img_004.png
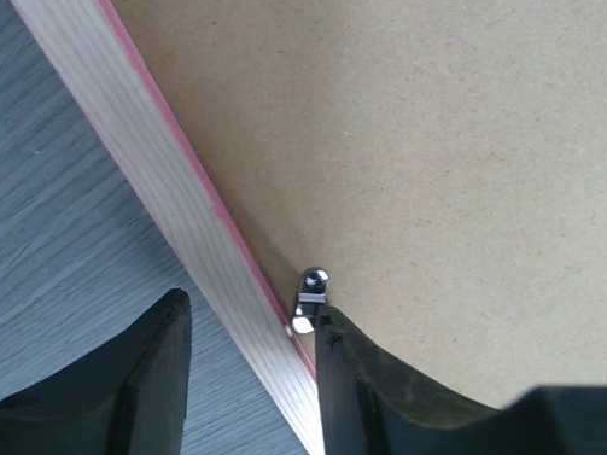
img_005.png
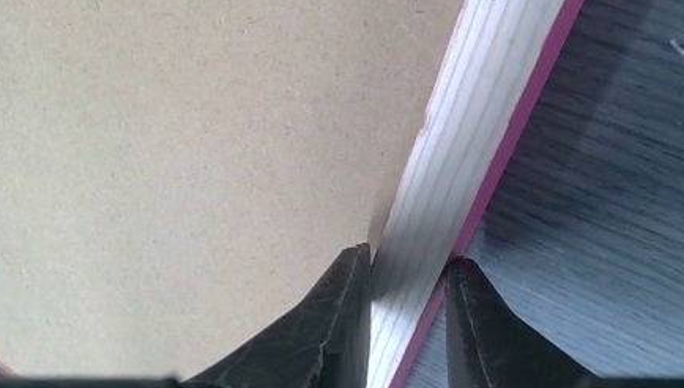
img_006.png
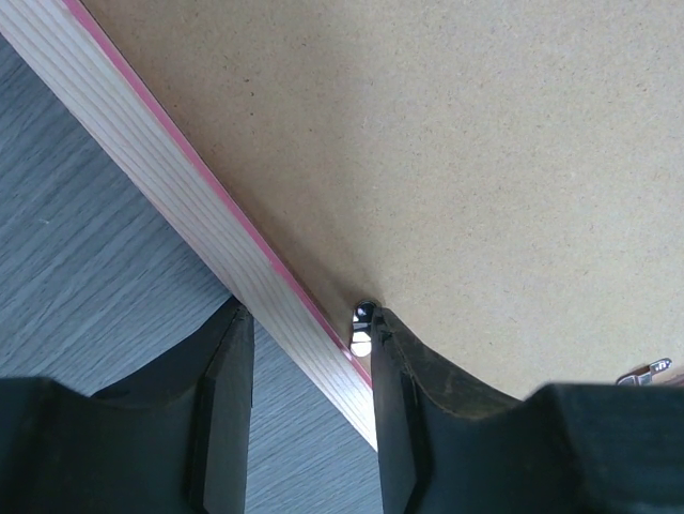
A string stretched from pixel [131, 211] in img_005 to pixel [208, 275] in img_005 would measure 3.1 centimetres.
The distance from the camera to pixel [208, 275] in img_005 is 21.0 centimetres.
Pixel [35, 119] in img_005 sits 21.7 centimetres from the camera.
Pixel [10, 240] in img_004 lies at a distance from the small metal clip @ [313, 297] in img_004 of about 8.5 centimetres.
